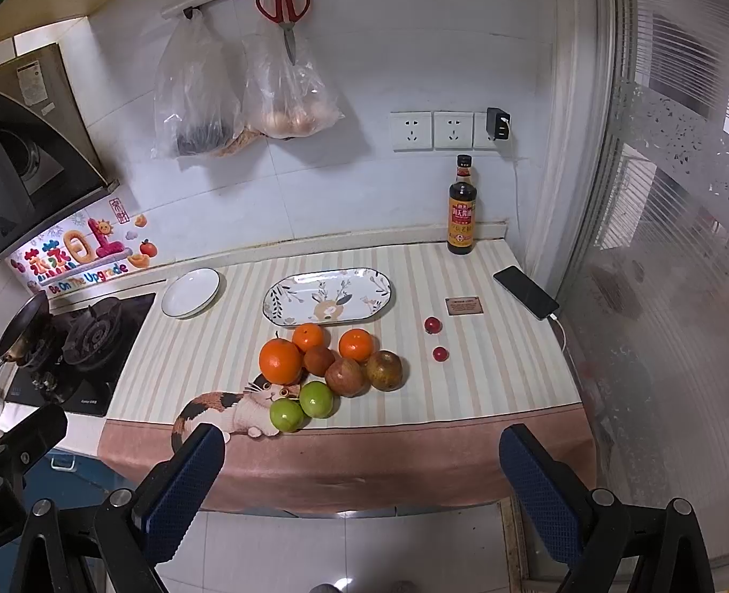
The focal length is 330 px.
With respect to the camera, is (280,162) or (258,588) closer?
(280,162)

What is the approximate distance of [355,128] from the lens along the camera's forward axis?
2.097ft

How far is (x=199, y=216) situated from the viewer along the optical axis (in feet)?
2.513

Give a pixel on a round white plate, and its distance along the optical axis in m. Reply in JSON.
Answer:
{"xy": [191, 291], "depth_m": 0.805}

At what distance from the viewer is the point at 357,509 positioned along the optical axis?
1.783 feet

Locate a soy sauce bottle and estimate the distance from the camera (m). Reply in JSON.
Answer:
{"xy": [462, 208], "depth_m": 0.704}

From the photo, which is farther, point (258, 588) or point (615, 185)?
point (258, 588)

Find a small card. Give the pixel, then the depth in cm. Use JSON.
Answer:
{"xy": [463, 306], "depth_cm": 67.3}

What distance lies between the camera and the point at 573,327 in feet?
2.226

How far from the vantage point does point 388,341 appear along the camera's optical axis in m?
0.630

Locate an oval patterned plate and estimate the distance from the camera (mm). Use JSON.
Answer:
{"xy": [329, 295], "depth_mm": 726}

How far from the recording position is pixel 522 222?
796 millimetres

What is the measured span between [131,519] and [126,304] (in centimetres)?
102.1

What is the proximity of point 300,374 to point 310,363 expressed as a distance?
3.6 cm

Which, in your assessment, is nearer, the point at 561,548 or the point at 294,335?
the point at 561,548

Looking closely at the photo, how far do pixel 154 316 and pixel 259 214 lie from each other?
1.296 ft

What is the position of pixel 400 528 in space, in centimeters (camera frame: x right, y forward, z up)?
(13.4, 97.9, -82.9)

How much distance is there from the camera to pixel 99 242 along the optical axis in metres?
0.772

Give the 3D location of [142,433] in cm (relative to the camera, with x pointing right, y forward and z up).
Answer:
(-45.5, 52.2, -26.6)

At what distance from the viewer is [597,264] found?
0.579 m

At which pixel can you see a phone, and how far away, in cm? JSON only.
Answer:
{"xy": [526, 291], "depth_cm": 67.4}

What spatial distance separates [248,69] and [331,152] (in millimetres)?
266
